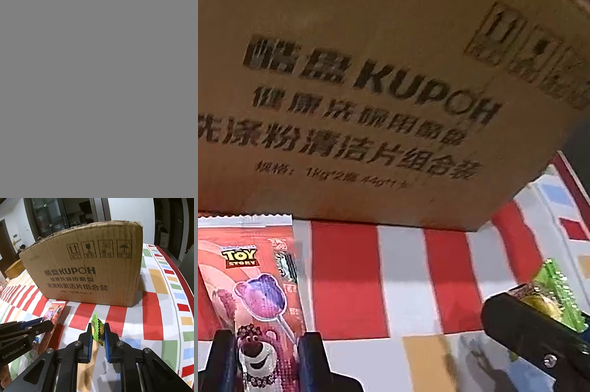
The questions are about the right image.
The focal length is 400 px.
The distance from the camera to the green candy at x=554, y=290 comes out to 147 mm.
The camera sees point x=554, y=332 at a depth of 132 mm.
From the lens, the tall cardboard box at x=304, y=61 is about 121 mm away.
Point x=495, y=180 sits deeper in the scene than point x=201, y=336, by 73 mm.
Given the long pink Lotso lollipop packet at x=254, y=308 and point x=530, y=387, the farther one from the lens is point x=530, y=387.
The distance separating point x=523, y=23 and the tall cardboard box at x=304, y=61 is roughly 80 mm.
